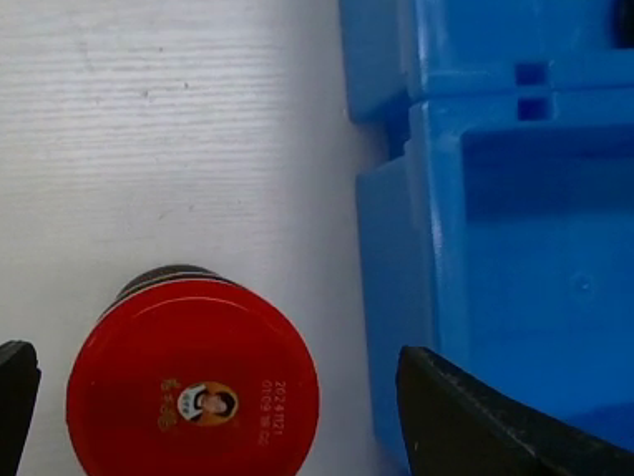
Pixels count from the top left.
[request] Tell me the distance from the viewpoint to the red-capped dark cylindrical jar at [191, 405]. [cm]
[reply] 16 cm
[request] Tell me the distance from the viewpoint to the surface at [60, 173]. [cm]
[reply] 28 cm
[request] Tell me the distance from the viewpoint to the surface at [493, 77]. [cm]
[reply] 21 cm
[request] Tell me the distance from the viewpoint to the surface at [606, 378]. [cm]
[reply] 34 cm
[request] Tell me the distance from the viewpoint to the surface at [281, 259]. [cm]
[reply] 31 cm
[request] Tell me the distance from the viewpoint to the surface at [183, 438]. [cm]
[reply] 16 cm
